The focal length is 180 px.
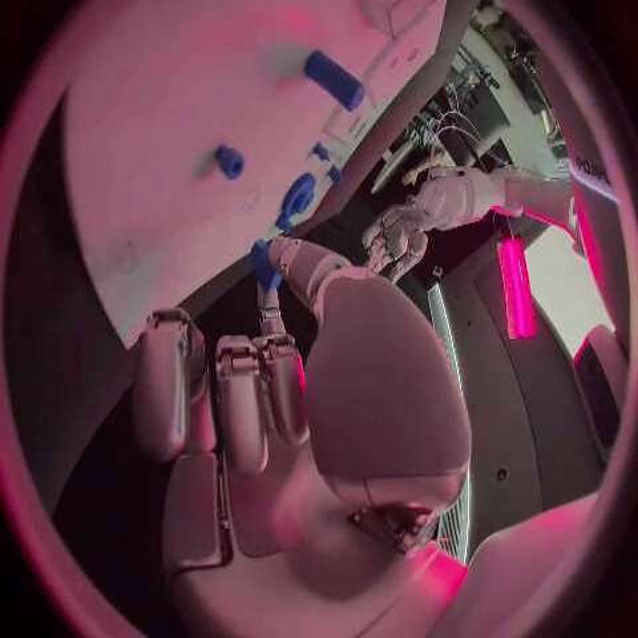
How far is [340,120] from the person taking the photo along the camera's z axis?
0.157m

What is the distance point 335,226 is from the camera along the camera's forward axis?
55.12 inches

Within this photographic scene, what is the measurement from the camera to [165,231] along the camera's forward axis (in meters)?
0.091

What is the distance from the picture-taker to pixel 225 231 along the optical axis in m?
0.161

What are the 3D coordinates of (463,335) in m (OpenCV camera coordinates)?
(1.647, 0.142, 1.588)

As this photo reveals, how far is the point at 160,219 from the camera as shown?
0.264 ft

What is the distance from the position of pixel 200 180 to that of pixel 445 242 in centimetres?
295.8

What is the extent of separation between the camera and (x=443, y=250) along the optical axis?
85.41 inches

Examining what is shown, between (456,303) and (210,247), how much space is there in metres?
2.620

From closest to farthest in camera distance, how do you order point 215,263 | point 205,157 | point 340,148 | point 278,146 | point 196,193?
1. point 205,157
2. point 196,193
3. point 278,146
4. point 215,263
5. point 340,148

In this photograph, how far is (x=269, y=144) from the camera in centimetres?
11.5

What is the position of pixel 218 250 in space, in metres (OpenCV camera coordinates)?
(-0.103, -0.060, 0.173)

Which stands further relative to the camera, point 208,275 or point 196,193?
point 208,275

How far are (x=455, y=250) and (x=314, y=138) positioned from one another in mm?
2900

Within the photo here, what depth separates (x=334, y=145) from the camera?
0.210 meters

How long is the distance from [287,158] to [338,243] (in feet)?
4.085

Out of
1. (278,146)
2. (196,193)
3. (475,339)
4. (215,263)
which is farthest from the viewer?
(475,339)

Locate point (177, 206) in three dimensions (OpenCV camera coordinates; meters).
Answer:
(-0.087, -0.057, 0.086)

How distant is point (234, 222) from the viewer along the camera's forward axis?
0.537 ft

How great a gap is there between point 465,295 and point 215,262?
2612 mm

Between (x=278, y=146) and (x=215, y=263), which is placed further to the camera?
(x=215, y=263)

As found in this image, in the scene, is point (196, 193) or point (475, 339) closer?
point (196, 193)

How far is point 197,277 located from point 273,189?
0.114 metres
